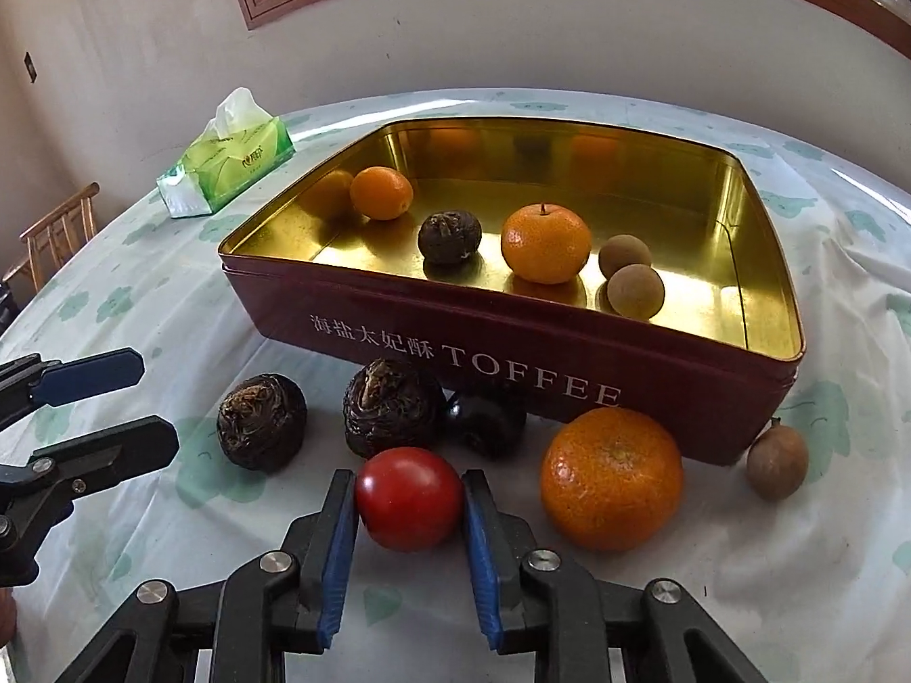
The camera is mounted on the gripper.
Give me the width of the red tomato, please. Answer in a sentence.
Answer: The real width of the red tomato is roughly 2.9 cm.
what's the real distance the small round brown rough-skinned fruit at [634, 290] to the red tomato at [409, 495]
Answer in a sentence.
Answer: The 3D distance between the small round brown rough-skinned fruit at [634, 290] and the red tomato at [409, 495] comes to 12.1 cm.
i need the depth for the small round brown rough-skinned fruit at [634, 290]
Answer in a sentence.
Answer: The small round brown rough-skinned fruit at [634, 290] is at a depth of 14.9 cm.
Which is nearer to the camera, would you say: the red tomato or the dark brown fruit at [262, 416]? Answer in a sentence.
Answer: Checking the red tomato against the dark brown fruit at [262, 416], the one with less depth is the red tomato.
